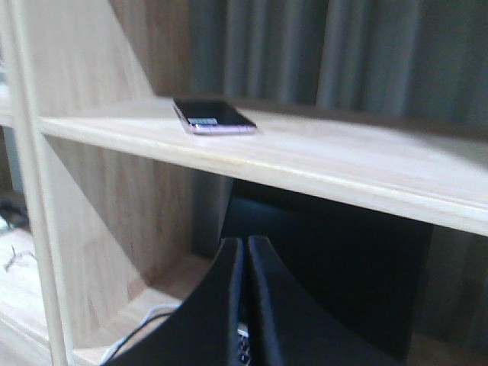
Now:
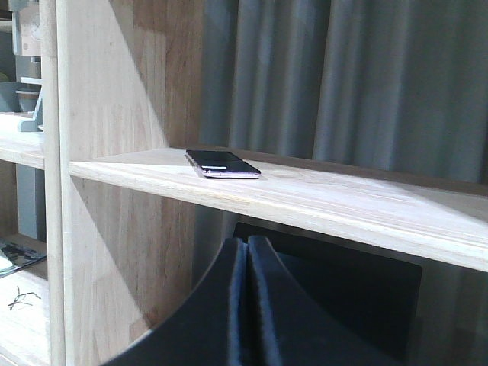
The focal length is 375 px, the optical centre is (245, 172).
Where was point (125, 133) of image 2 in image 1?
[103, 83]
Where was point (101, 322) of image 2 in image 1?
[95, 284]
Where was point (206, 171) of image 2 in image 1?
[193, 126]
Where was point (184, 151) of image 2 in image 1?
[171, 100]
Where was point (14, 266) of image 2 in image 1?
[9, 225]
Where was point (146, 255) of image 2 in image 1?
[139, 214]
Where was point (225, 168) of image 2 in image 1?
[215, 123]
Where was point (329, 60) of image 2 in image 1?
out of view
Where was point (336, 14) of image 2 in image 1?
out of view
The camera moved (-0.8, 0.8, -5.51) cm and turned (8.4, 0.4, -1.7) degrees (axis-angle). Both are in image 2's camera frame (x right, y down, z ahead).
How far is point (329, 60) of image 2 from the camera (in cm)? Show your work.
Same point in image 1: out of view, so can't triangulate
Estimated depth ≈ 66.7 cm
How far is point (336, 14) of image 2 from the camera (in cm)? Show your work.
Same point in image 1: out of view, so can't triangulate
Estimated depth ≈ 63.9 cm
